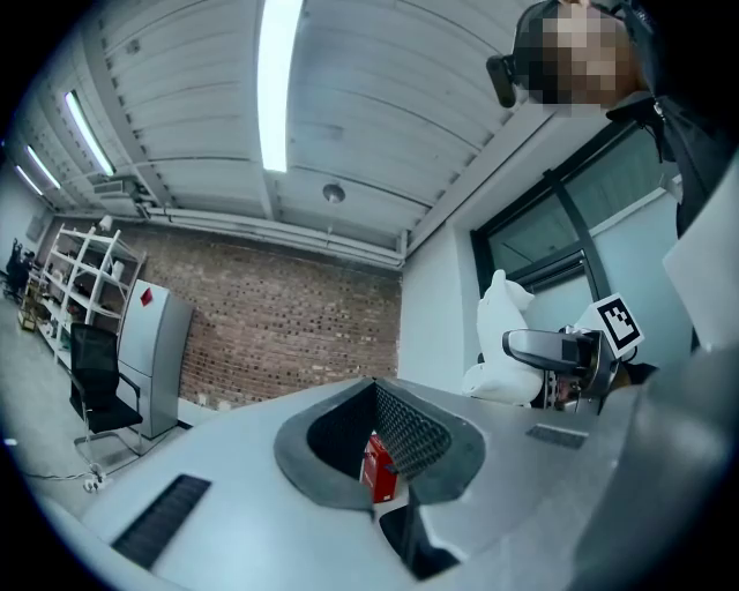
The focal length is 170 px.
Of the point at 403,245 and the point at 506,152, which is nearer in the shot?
the point at 506,152

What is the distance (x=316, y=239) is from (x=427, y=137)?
59.35 inches

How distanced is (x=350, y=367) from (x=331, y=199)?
1761 millimetres

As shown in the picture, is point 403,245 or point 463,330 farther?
point 403,245

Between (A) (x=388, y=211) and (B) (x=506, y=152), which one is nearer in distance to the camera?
(B) (x=506, y=152)

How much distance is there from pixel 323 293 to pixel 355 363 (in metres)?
0.919

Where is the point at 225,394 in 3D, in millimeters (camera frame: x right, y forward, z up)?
(-1570, 1407, -1089)

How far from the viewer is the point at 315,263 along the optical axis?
2.183m

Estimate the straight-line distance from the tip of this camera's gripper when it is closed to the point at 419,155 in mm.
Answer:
1709

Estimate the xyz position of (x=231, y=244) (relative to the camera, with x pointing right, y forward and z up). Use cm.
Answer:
(-182.2, 188.2, 65.1)

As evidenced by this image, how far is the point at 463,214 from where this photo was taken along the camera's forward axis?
56.92 inches

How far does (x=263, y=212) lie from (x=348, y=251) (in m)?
1.245

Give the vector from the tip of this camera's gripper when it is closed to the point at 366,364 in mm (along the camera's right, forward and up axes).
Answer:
(-60, 1902, -795)

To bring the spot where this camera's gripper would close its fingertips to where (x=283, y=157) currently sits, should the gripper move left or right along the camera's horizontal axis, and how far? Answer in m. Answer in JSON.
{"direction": "left", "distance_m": 0.635}

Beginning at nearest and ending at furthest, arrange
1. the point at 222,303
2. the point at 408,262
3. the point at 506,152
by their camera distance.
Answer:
the point at 506,152 < the point at 222,303 < the point at 408,262

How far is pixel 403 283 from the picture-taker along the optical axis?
2438 millimetres

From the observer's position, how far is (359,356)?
2.018m

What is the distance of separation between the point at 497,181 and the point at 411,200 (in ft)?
2.857

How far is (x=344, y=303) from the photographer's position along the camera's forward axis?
2.156 meters

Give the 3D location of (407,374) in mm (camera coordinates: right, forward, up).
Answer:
(414, 1880, -931)

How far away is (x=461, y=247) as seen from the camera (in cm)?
151.5

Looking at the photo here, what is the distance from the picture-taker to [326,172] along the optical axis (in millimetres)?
1463

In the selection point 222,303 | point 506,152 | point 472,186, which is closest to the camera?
point 506,152

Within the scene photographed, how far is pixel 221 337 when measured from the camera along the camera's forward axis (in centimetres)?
156.7

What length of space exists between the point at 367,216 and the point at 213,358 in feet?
7.999

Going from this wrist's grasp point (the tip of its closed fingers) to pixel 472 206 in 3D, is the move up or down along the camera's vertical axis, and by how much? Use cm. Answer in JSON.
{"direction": "up", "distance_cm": 84.1}

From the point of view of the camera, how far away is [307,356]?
1837 millimetres
